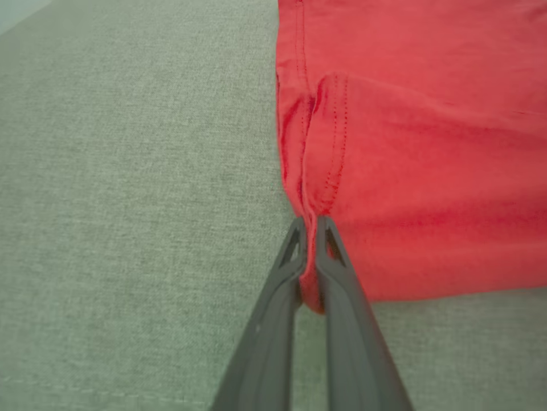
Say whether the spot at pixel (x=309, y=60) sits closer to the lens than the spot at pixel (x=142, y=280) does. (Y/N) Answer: N
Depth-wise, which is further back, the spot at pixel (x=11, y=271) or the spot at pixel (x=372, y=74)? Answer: The spot at pixel (x=372, y=74)
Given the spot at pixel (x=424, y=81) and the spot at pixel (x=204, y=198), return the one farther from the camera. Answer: The spot at pixel (x=424, y=81)
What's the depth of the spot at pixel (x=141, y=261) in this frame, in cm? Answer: Approximately 12.0 cm
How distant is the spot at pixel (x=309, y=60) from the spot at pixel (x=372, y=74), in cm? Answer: Approximately 4.0 cm
